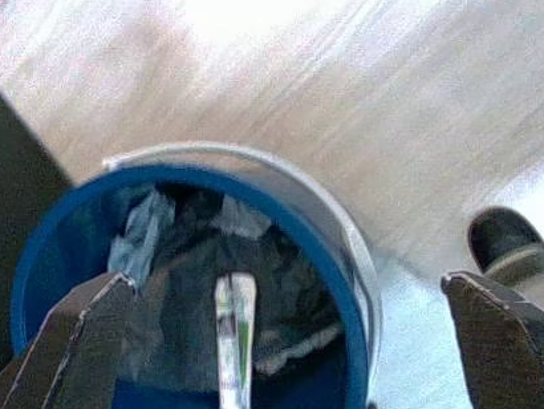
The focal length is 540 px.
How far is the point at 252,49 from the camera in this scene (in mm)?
651

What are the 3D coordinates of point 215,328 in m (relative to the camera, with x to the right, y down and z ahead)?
(-0.060, 0.131, 0.568)

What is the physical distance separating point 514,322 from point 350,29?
1.868 ft

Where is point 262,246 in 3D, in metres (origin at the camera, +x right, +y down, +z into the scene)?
(-0.011, 0.044, 0.572)

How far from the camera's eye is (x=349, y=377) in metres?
0.393

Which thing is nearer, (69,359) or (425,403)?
(69,359)

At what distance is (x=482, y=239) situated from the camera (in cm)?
57.9

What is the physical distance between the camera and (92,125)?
73.3 centimetres

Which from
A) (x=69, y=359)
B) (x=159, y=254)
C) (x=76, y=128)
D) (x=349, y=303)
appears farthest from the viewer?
(x=76, y=128)

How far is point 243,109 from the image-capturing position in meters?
0.654

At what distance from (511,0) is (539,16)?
3.2cm

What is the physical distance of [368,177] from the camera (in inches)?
24.68

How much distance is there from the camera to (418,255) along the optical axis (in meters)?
0.624

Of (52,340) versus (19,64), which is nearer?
(52,340)

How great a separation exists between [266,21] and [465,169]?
28.7cm

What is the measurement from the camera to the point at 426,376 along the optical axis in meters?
0.642

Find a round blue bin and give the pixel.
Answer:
(55, 284)

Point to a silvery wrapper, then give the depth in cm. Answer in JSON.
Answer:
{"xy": [234, 344], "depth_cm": 54.5}

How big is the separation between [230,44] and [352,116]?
0.582 feet
